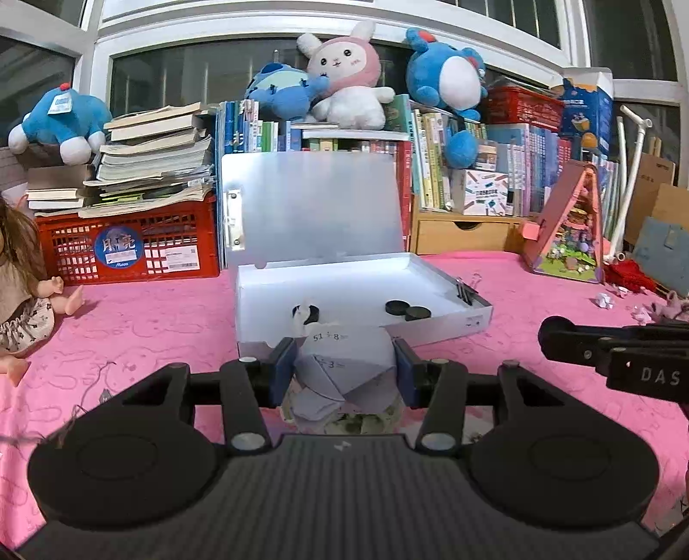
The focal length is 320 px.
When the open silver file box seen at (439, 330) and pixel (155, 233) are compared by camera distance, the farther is pixel (155, 233).
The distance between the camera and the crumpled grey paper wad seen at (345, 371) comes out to 13.0cm.
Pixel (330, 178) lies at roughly 55.8cm from the camera.
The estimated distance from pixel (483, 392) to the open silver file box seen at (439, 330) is 27.2cm.
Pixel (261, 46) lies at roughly 65.7cm from the camera.
